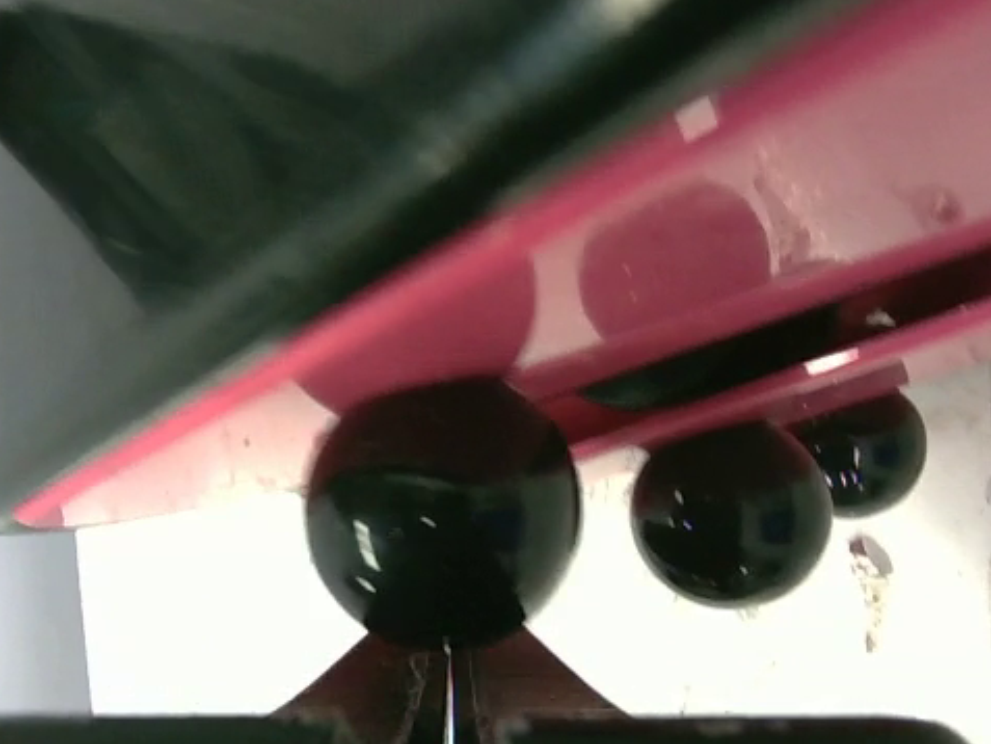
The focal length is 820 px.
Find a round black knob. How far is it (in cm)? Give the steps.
Pixel: (441, 503)
Endpoints: (307, 536), (579, 497)
Size in the image = √((579 - 307)² + (536 - 497)²) = 275 px
Physical size ≈ 2.8 cm
Depth = focal length · physical size / size in the image = 820 · 2.8 / 275 = 8.3 cm
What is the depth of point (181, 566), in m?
0.47
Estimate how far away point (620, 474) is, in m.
0.25
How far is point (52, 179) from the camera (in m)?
0.08
